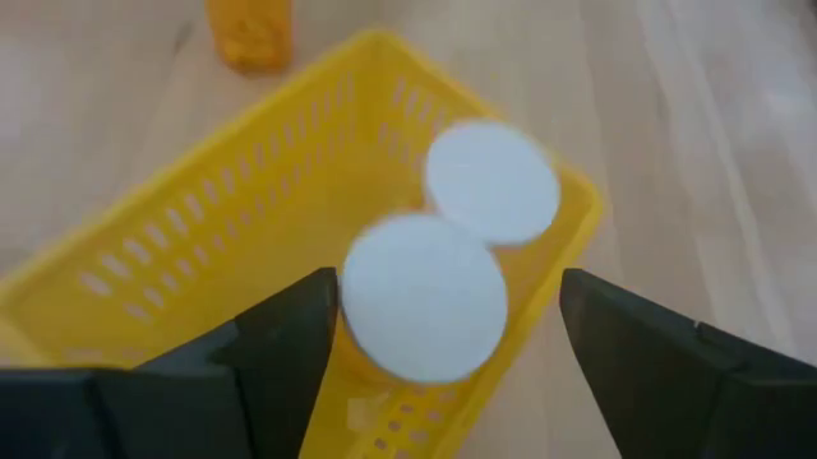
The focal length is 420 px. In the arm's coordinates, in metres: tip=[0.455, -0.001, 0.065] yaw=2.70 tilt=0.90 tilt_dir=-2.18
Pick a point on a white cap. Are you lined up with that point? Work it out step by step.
White cap: pixel (424, 295)
Going straight down, the gripper lands at: (449, 301)
Gap right in the picture ≈ -0.008 m
Gap up in the picture ≈ 0.001 m
Picture right, in the arm's axes = (cos(yaw), sin(yaw)) = (cos(2.70), sin(2.70)) = (-0.904, 0.427)
Picture up, in the arm's axes = (-sin(yaw), cos(yaw)) = (-0.427, -0.904)
Move = gap right · picture right + gap up · picture up = -0.008 · (-0.904, 0.427) + 0.001 · (-0.427, -0.904) = (0.007, -0.004) m
Goal = tip + move = (0.455, -0.001) + (0.007, -0.004) = (0.462, -0.005) m
Distance to move = √(0.007² + (-0.004)²) = 0.008 m
Lined up (within 0.02 m)? 0.008 < 0.02, so yes
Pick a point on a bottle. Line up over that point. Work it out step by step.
Bottle: pixel (250, 23)
Going straight down, the gripper lands at: (449, 301)
Gap right in the picture ≈ -0.080 m
Gap up in the picture ≈ 0.138 m
Picture right, in the arm's axes = (cos(yaw), sin(yaw)) = (cos(2.70), sin(2.70)) = (-0.904, 0.427)
Picture up, in the arm's axes = (-sin(yaw), cos(yaw)) = (-0.427, -0.904)
Move = gap right · picture right + gap up · picture up = -0.080 · (-0.904, 0.427) + 0.138 · (-0.427, -0.904) = (0.013, -0.159) m
Goal = tip + move = (0.455, -0.001) + (0.013, -0.159) = (0.468, -0.160) m
Distance to move = √(0.013² + (-0.159)²) = 0.160 m
Already lined up (within 0.02 m)? 0.160 ≥ 0.02, so no
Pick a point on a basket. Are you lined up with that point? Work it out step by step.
Basket: pixel (250, 216)
Going straight down, the gripper lands at: (449, 301)
Gap right in the picture ≈ -0.064 m
Gap up in the picture ≈ 0.047 m
Picture right, in the arm's axes = (cos(yaw), sin(yaw)) = (cos(2.70), sin(2.70)) = (-0.904, 0.427)
Picture up, in the arm's axes = (-sin(yaw), cos(yaw)) = (-0.427, -0.904)
Move = gap right · picture right + gap up · picture up = -0.064 · (-0.904, 0.427) + 0.047 · (-0.427, -0.904) = (0.038, -0.070) m
Goal = tip + move = (0.455, -0.001) + (0.038, -0.070) = (0.493, -0.071) m
Distance to move = √(0.038² + (-0.070)²) = 0.080 m
Lined up (within 0.02 m)? 0.080 ≥ 0.02, so no
